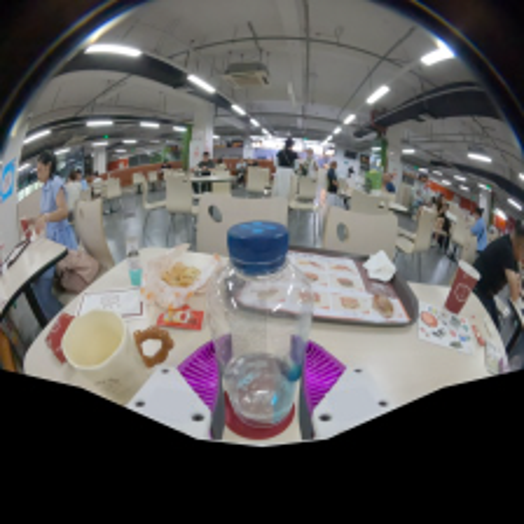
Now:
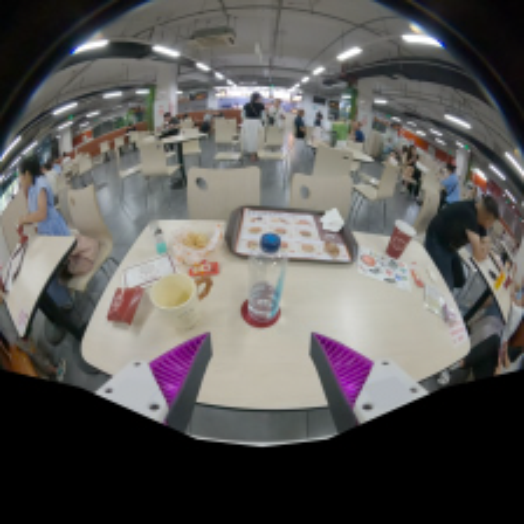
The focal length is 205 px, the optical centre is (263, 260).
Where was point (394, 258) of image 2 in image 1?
[454, 313]
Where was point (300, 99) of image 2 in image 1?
[333, 153]
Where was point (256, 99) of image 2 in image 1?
[289, 146]
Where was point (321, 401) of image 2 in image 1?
out of view
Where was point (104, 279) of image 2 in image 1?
hidden
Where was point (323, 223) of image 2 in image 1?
[369, 269]
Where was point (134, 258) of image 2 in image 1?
[104, 284]
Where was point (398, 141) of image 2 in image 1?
[426, 193]
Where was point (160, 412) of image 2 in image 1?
on the gripper
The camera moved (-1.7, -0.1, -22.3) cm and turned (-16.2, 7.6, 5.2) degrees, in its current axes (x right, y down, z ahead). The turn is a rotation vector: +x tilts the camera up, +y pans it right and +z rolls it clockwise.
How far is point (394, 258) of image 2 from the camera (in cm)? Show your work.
In image 1: (454, 313)
Lens distortion: too large to triangulate
Estimated depth ≈ 63.4 cm
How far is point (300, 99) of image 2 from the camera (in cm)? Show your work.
In image 1: (333, 153)
Lens distortion: too large to triangulate
Estimated depth ≈ 532.0 cm
